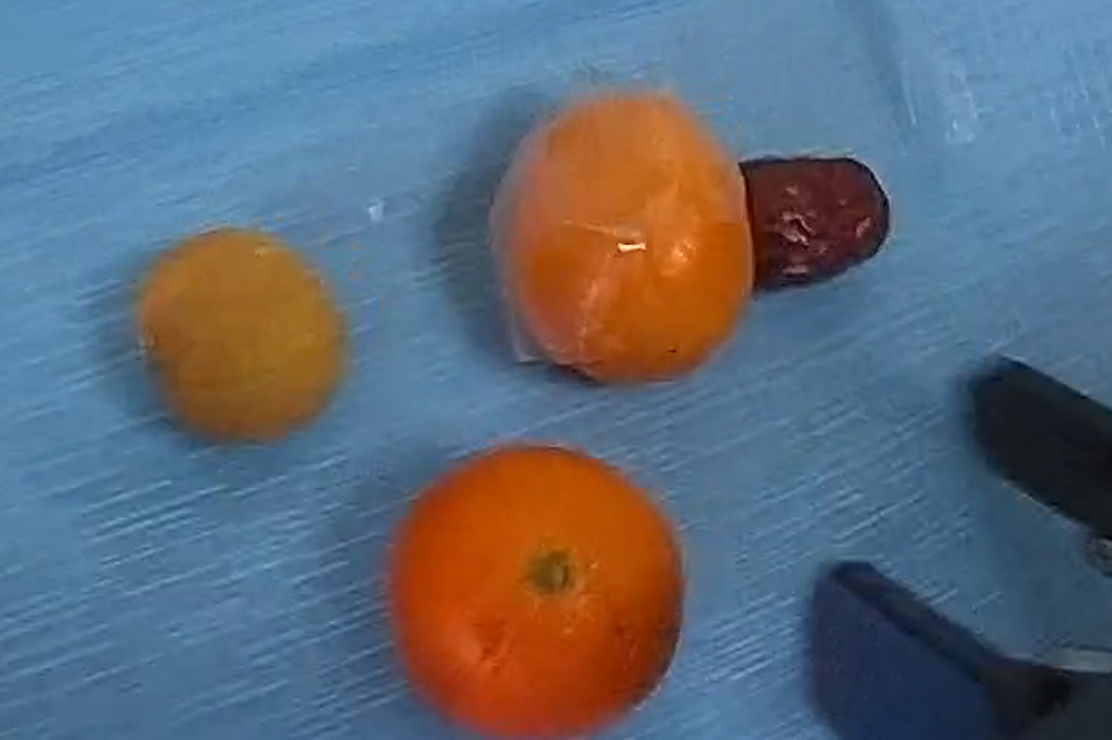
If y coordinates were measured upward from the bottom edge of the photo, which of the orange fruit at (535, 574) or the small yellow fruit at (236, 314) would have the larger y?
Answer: The small yellow fruit
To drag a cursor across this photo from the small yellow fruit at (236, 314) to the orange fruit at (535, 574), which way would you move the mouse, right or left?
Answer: Right
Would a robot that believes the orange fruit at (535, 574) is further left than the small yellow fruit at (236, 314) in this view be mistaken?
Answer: Yes
